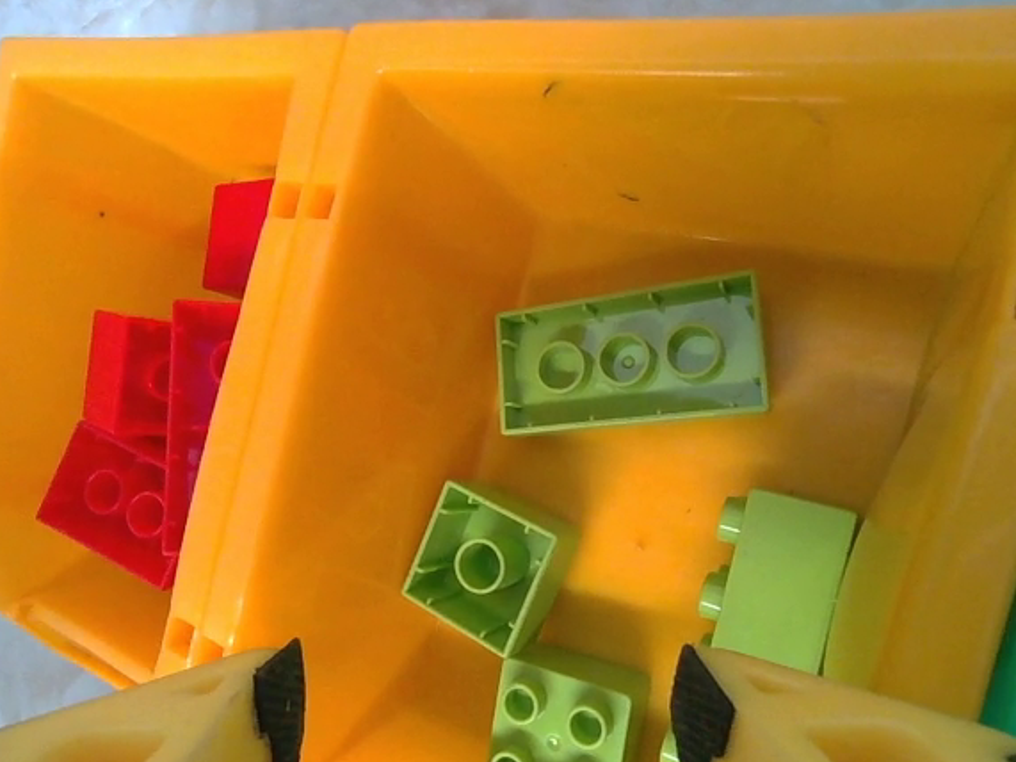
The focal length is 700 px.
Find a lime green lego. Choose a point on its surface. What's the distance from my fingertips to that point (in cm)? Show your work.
Where the fingertips would meet: at (487, 683), depth ≈ 9.3 cm
Lime green lego: at (666, 353), depth ≈ 16.2 cm
Ahead = object depth − fingertip depth = 16.2 − 9.3 = 6.9 cm
Right of the fingertips ≈ 4.2 cm
Down from the fingertips ≈ -5.0 cm
Straight-line distance = √(ahead² + right² + down²) = √(6.9² + 4.2² + (-5.0)²) = 9.5 cm
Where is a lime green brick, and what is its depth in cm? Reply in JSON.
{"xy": [491, 561], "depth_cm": 17.5}
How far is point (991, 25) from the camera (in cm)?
8.6
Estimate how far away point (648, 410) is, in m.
0.165
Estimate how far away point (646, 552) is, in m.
0.173
